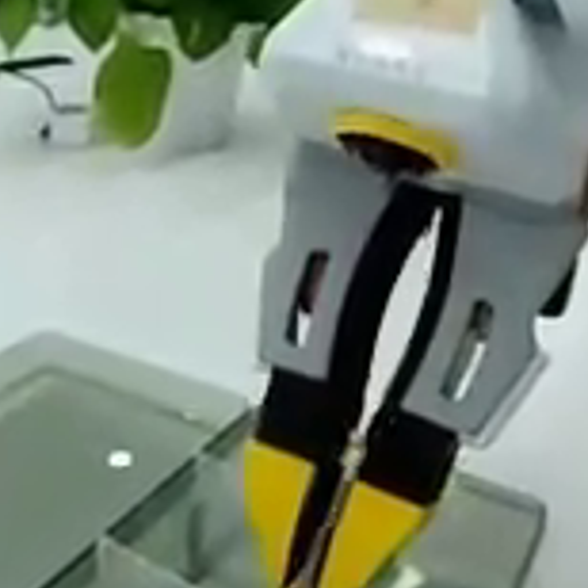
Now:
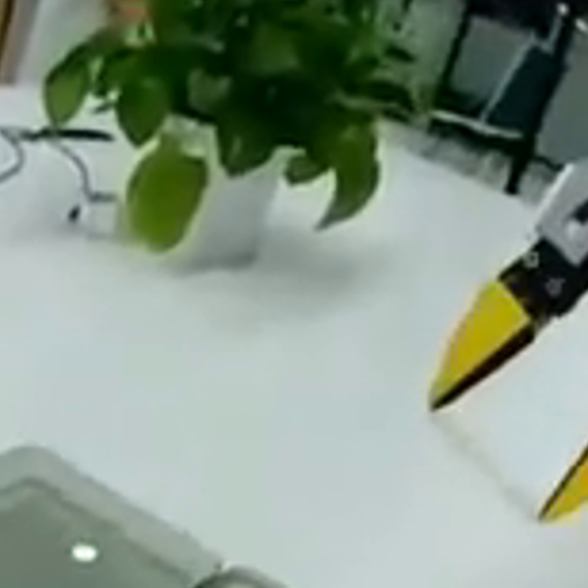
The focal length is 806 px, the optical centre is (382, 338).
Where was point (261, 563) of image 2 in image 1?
hidden
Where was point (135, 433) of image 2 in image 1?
[143, 312]
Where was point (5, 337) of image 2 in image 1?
out of view
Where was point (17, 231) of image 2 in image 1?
out of view
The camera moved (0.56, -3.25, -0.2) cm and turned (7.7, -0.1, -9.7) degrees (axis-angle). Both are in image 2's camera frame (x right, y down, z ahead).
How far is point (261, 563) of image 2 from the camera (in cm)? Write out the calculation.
Match in image 1: hidden, so can't triangulate
Estimated depth ≈ 38.1 cm
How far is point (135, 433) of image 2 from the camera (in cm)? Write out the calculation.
Match in image 1: (143, 312)
Lens distortion: too large to triangulate
Estimated depth ≈ 44.5 cm
